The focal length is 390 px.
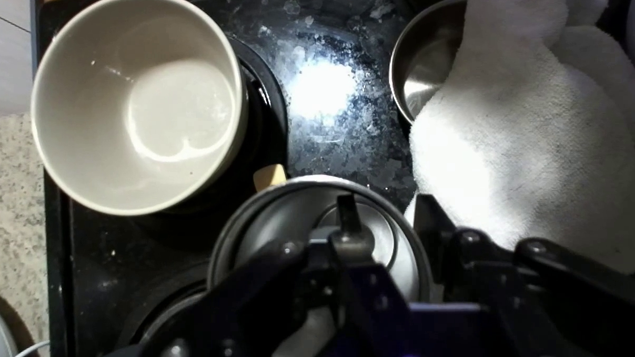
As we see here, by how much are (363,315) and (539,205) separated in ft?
0.642

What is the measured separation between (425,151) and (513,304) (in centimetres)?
19.0

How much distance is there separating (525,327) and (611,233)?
7.80 inches

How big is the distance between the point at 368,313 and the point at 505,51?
222 millimetres

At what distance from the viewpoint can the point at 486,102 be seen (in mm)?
255

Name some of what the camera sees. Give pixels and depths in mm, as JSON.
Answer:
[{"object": "pale cloth", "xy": [522, 143], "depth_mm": 242}, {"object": "beige bowl", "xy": [180, 102], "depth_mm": 326}]

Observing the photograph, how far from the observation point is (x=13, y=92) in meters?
1.248

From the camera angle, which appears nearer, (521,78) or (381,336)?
(381,336)

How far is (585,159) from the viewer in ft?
0.733

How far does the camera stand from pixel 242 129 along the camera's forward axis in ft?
0.850

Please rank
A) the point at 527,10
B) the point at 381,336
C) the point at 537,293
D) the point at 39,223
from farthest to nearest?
the point at 39,223, the point at 527,10, the point at 537,293, the point at 381,336

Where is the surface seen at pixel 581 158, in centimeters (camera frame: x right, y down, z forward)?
(15.2, -1.2, 22.4)

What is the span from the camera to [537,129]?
0.237 meters

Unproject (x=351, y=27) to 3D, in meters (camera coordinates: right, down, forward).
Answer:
(0.029, -0.130, 0.330)

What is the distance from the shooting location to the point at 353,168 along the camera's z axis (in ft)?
1.047

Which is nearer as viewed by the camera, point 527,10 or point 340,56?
point 527,10

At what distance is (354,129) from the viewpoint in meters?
0.322

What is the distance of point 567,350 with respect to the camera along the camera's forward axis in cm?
7.3
